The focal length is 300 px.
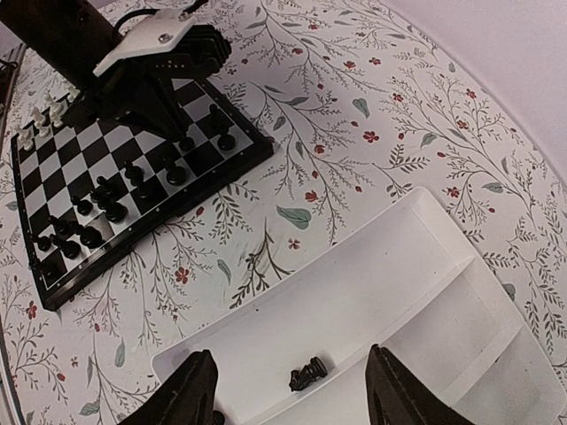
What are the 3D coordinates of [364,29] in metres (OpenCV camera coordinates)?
(0.126, -0.285, 0.407)

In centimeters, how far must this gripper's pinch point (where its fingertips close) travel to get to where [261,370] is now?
14.4

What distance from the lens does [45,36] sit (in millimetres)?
138

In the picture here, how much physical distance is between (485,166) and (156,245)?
36.4 centimetres

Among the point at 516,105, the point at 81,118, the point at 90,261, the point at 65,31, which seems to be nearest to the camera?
the point at 65,31

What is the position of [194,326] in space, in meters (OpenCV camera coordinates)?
(-0.075, 0.096, 0.232)

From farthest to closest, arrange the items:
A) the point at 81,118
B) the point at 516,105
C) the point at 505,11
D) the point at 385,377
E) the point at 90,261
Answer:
1. the point at 516,105
2. the point at 505,11
3. the point at 90,261
4. the point at 81,118
5. the point at 385,377

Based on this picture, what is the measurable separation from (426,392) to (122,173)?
1.004 feet

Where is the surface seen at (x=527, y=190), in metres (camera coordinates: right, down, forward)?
(0.295, -0.024, 0.285)

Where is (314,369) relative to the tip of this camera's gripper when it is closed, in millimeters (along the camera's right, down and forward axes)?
(21, 68, 114)

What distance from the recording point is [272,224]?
0.270 metres

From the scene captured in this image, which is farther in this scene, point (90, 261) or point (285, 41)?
point (285, 41)

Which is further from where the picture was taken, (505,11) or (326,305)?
(505,11)

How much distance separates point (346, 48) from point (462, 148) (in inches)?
8.32

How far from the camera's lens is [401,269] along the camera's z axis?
24.9 cm

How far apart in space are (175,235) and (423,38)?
469 mm

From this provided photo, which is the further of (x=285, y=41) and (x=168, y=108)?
(x=285, y=41)

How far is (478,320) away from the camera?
0.740 ft

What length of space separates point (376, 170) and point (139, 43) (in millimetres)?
239

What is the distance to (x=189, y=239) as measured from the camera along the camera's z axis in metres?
0.264

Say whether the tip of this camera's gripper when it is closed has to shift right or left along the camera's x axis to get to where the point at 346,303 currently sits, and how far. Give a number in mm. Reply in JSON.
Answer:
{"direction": "right", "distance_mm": 50}

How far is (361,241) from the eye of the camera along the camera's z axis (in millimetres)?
262

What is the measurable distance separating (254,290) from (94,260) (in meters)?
0.151

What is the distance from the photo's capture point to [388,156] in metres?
0.301

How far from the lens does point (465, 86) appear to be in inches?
14.05

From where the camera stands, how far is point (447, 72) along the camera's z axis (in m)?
0.368

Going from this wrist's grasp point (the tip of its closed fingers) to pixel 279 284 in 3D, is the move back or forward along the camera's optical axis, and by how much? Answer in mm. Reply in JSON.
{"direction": "forward", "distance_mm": 147}
